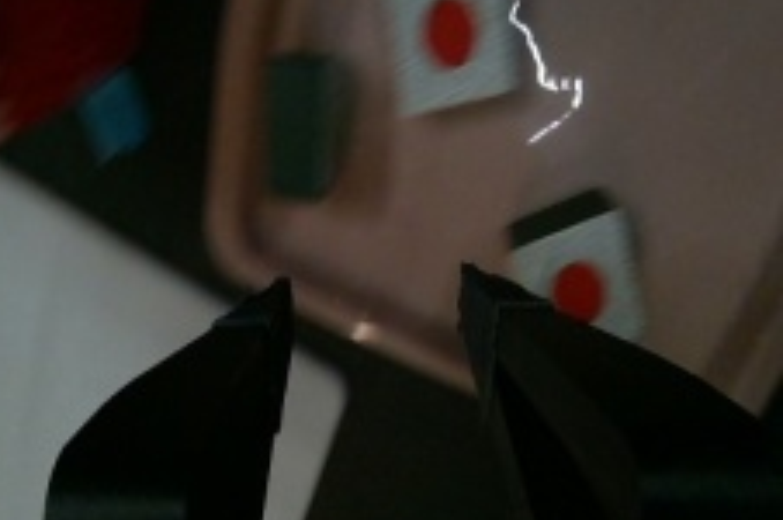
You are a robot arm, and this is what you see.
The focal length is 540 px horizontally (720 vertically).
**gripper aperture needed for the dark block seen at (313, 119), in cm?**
About 3.6 centimetres, judging by the image.

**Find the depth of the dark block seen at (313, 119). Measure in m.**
Its depth is about 0.229 metres.

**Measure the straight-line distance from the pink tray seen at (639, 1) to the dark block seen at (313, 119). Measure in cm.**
About 13.0 centimetres apart.

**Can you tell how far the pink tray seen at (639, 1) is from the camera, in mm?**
The pink tray seen at (639, 1) sits about 202 millimetres away.

